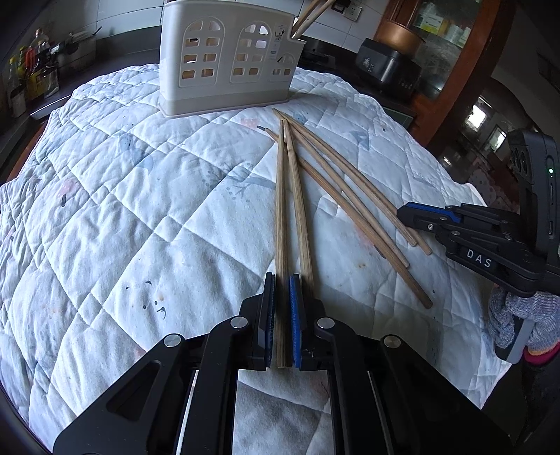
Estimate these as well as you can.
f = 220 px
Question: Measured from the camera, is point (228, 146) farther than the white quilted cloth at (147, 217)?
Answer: yes

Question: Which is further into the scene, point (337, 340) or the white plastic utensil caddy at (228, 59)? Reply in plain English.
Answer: That would be the white plastic utensil caddy at (228, 59).

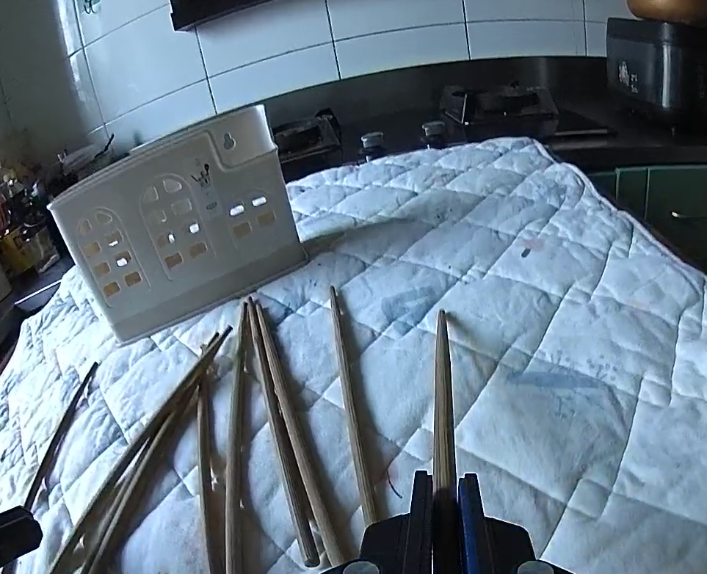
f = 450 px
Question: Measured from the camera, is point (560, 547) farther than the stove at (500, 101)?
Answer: no

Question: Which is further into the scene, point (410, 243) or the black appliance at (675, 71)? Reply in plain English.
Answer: That would be the black appliance at (675, 71).

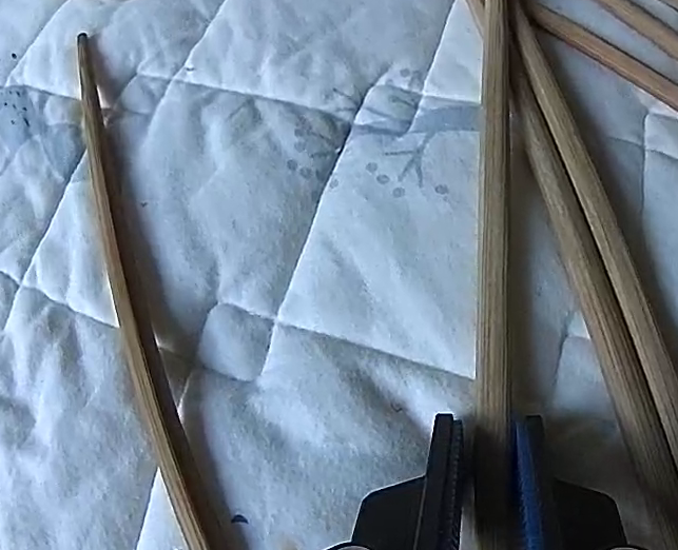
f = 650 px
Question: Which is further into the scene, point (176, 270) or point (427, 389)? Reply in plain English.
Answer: That would be point (176, 270).

